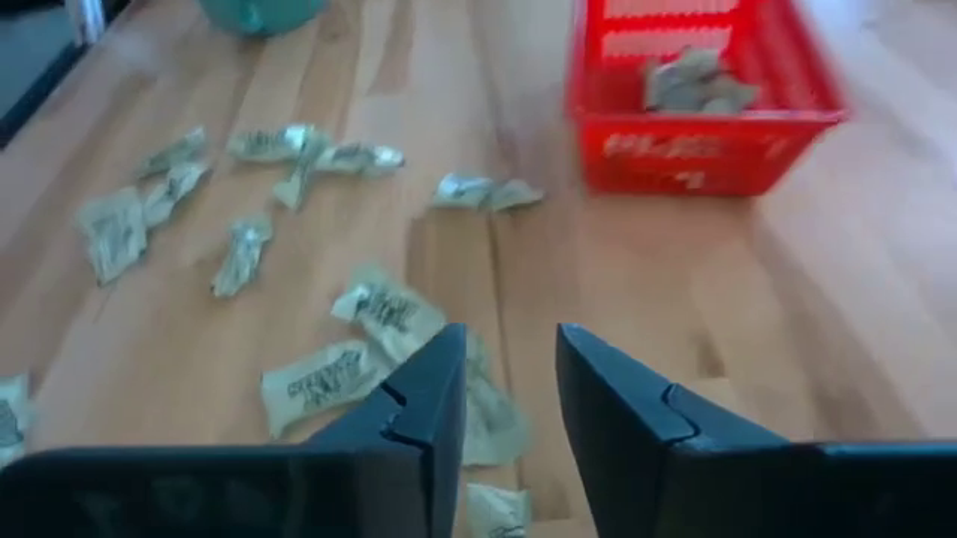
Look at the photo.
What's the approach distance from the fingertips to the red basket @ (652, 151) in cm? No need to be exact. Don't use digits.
Thirteen centimetres

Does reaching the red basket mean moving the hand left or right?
Right

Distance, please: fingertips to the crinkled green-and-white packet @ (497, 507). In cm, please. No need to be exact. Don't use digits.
Nine centimetres

